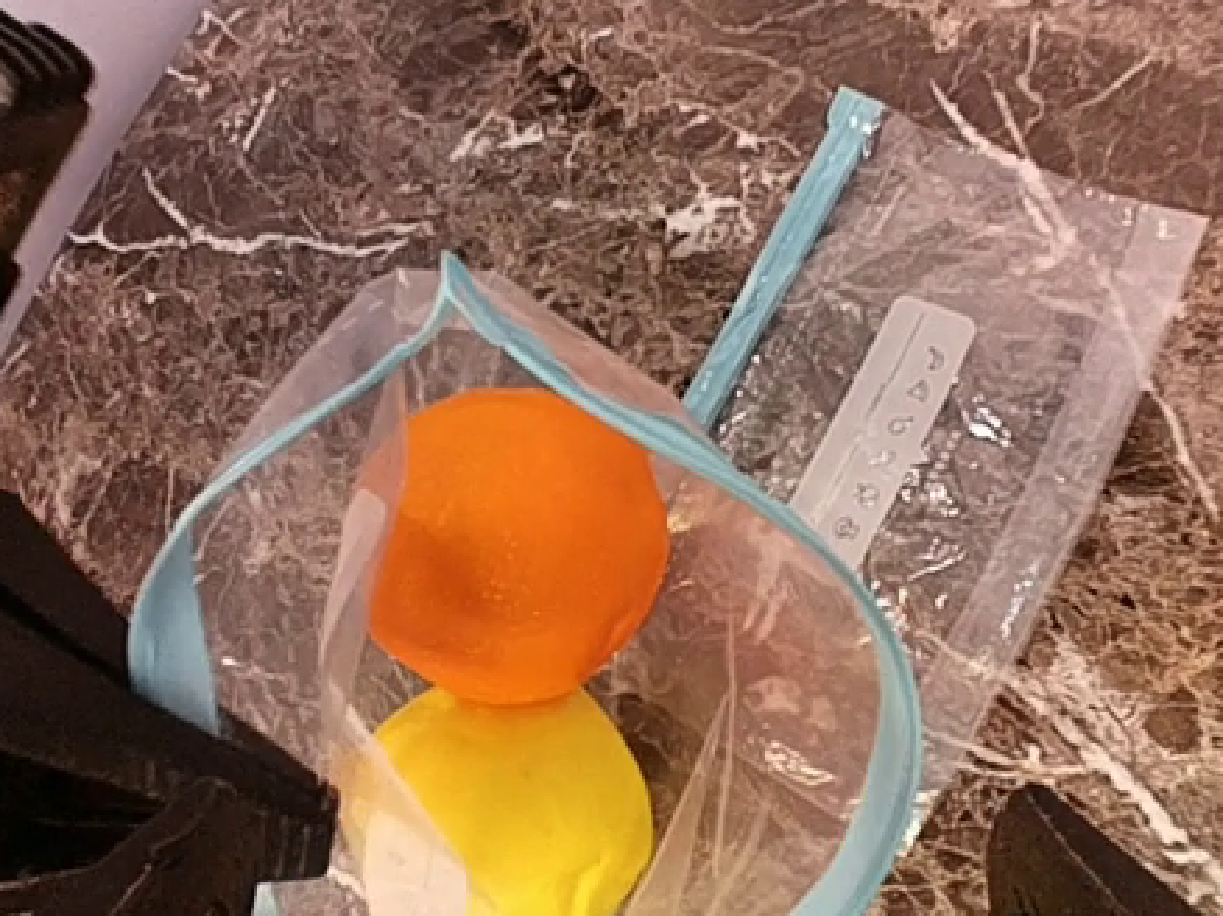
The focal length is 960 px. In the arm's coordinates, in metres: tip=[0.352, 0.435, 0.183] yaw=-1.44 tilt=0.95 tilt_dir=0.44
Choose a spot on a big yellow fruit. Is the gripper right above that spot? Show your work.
Big yellow fruit: at (537, 794)
Spot straight below the gripper: (868, 798)
Error right in the image ≈ -0.069 m
Error up in the image ≈ 0.004 m
Image right, in the arm's axes = (cos(yaw), sin(yaw)) = (cos(-1.44), sin(-1.44)) = (0.130, -0.991)
Image up, in the arm's axes = (-sin(yaw), cos(yaw)) = (0.991, 0.130)
Move = error right × image right + error up × image up = -0.069 × (0.130, -0.991) + 0.004 × (0.991, 0.130) = (-0.005, 0.069) m
New position = tip + move = (0.352, 0.435) + (-0.005, 0.069) = (0.347, 0.504) m
Distance to move = √((-0.005)² + 0.069²) = 0.069 m
Lined up (within 0.02 m)? 0.069 ≥ 0.02, so no
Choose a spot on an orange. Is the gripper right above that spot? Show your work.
Orange: at (523, 562)
Spot straight below the gripper: (868, 798)
Error right in the image ≈ -0.051 m
Error up in the image ≈ 0.051 m
Image right, in the arm's axes = (cos(yaw), sin(yaw)) = (cos(-1.44), sin(-1.44)) = (0.130, -0.991)
Image up, in the arm's axes = (-sin(yaw), cos(yaw)) = (0.991, 0.130)
Move = error right × image right + error up × image up = -0.051 × (0.130, -0.991) + 0.051 × (0.991, 0.130) = (0.044, 0.057) m
New position = tip + move = (0.352, 0.435) + (0.044, 0.057) = (0.396, 0.492) m
Distance to move = √(0.044² + 0.057²) = 0.072 m
Lined up (within 0.02 m)? 0.072 ≥ 0.02, so no
